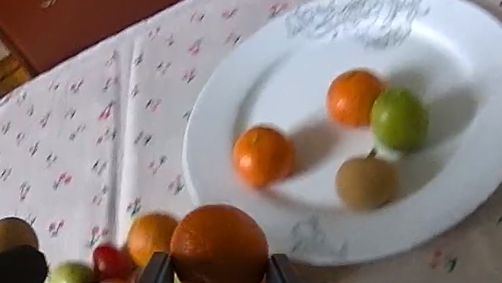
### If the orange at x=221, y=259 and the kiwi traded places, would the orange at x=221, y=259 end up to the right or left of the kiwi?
right

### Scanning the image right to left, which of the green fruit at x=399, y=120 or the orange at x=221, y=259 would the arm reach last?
the orange

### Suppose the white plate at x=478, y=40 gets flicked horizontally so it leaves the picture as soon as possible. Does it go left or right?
right

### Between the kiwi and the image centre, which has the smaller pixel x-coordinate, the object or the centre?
the centre

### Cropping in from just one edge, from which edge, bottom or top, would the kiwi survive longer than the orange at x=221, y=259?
bottom

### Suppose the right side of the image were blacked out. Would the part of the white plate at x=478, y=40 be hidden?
yes

